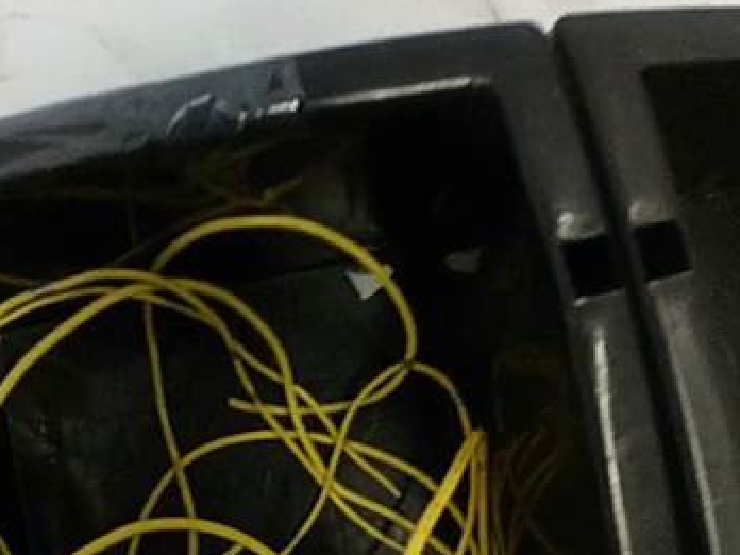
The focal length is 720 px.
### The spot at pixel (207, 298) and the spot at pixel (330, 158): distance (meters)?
0.057 m.

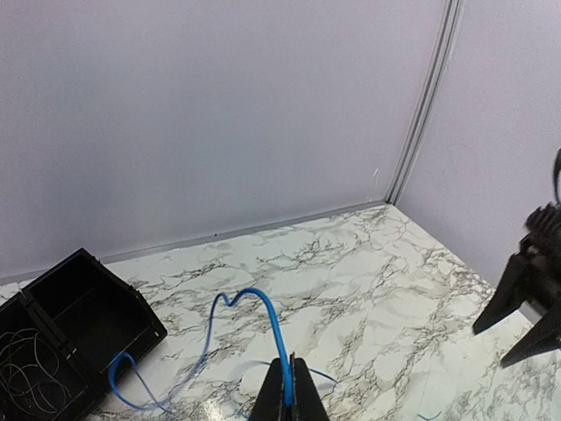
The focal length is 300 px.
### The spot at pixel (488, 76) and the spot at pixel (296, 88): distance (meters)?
0.480 m.

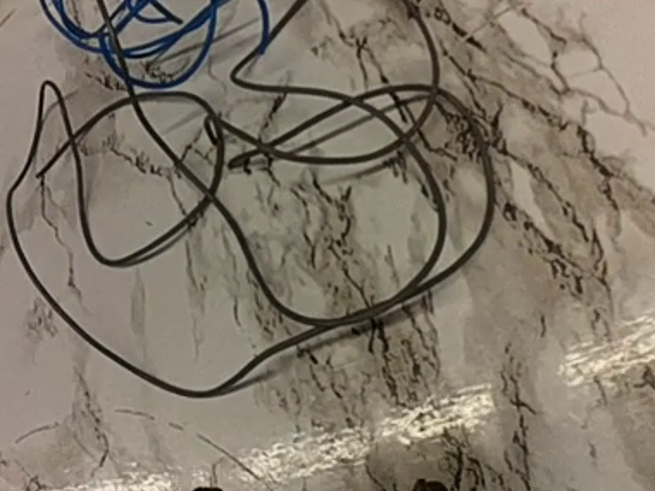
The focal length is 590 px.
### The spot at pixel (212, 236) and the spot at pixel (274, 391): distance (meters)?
0.049 m.

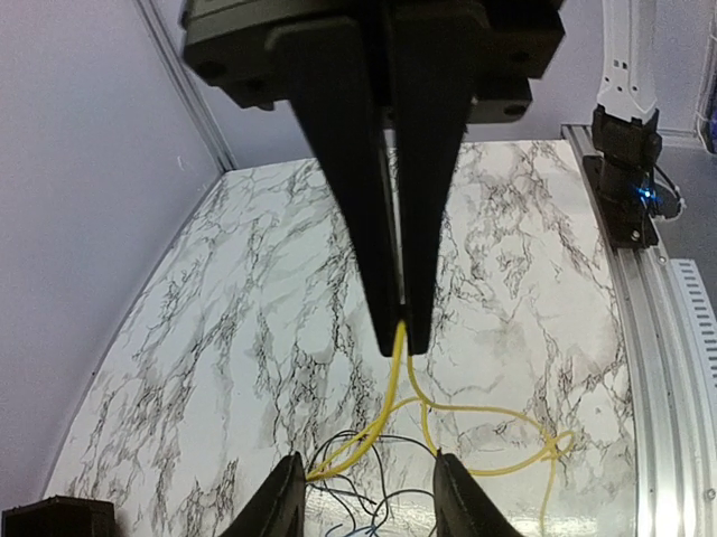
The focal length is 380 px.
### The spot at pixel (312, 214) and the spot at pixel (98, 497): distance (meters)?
0.518 m.

